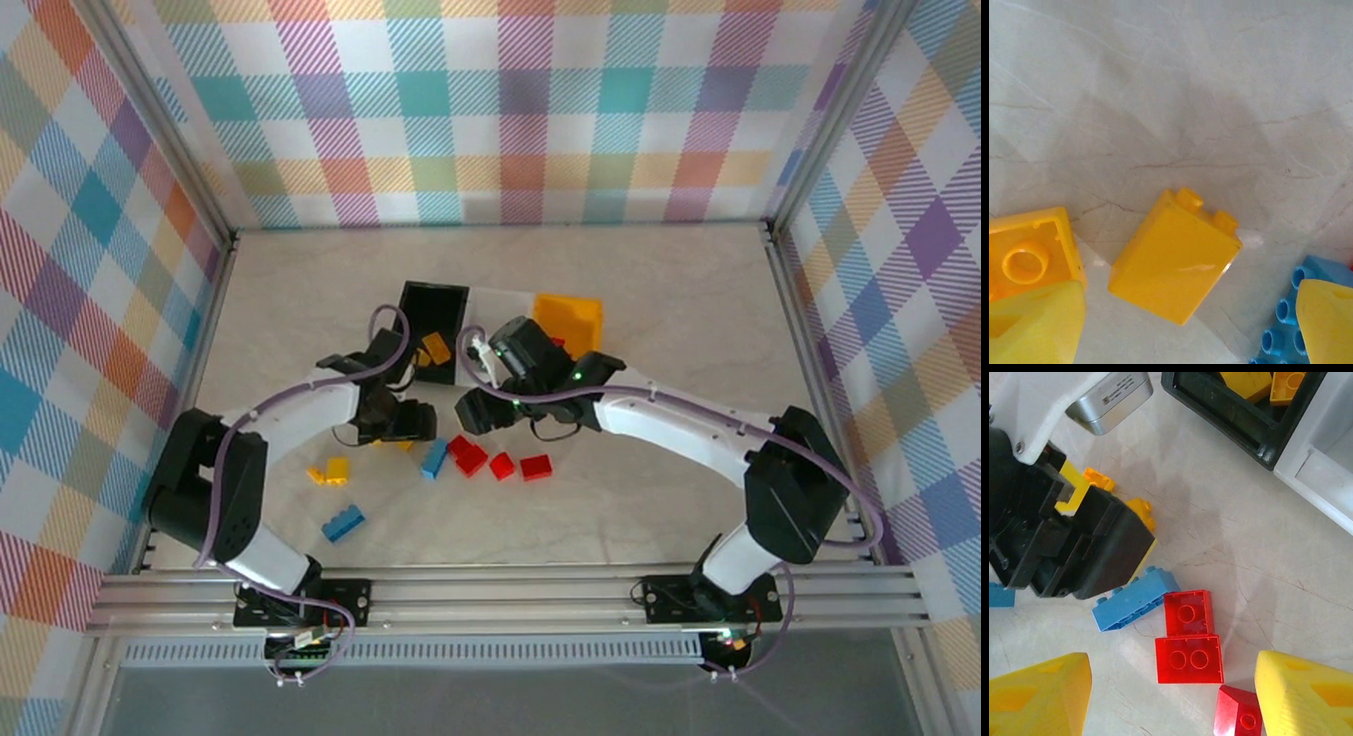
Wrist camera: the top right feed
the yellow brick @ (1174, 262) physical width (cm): 3.3
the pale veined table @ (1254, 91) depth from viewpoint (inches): 4.1
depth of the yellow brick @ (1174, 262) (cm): 10.1
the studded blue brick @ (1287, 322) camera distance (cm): 12.3
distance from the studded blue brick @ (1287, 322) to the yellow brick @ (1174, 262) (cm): 6.0
